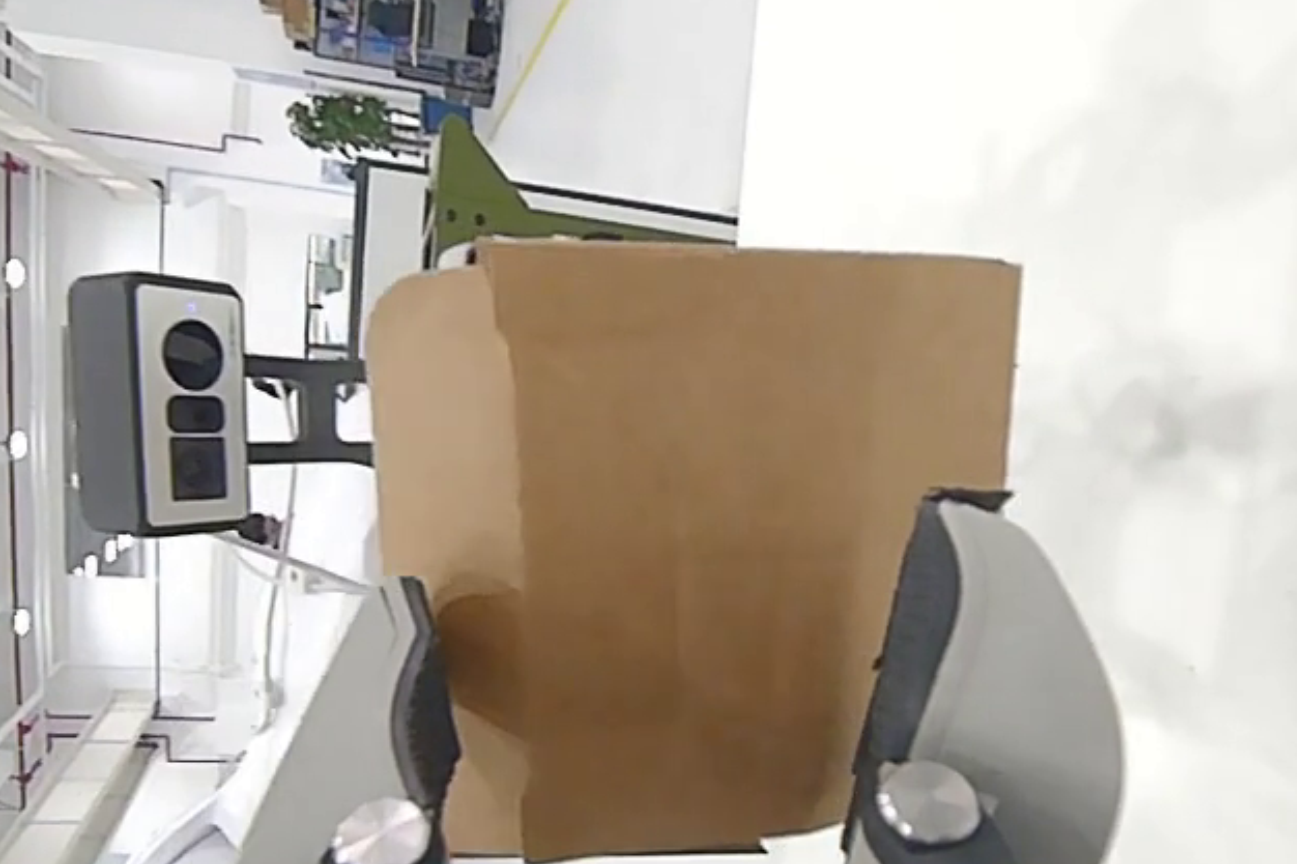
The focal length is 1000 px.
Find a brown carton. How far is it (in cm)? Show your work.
Location: (653, 477)
Endpoints: (693, 247), (693, 848)
Span in pixels = 848 - 247 = 601 px
Real span ≈ 7.5 cm
Depth = focal length * real span / span in pixels = 1000 * 7.5 / 601 = 12.5 cm
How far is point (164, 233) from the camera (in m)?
4.94
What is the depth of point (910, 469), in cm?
12.6
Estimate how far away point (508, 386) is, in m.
0.11
